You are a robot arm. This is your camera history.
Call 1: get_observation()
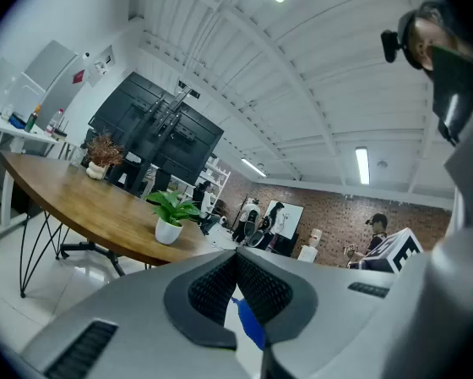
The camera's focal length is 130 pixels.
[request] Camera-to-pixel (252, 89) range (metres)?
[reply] 1.96m
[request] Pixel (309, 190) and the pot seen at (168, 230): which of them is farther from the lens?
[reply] pixel (309, 190)
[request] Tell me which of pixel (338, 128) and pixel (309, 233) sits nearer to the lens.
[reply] pixel (338, 128)
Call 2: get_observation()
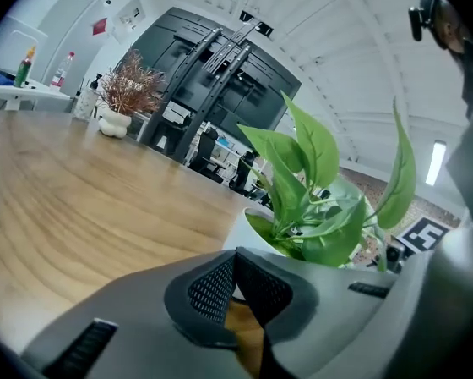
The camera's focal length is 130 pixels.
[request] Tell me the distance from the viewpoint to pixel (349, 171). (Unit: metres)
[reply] 3.00m
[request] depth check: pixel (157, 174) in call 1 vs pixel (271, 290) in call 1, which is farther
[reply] pixel (157, 174) in call 1
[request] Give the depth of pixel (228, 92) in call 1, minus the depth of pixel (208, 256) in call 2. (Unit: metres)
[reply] 2.14m
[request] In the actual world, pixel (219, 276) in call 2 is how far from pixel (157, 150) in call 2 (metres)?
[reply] 1.88m
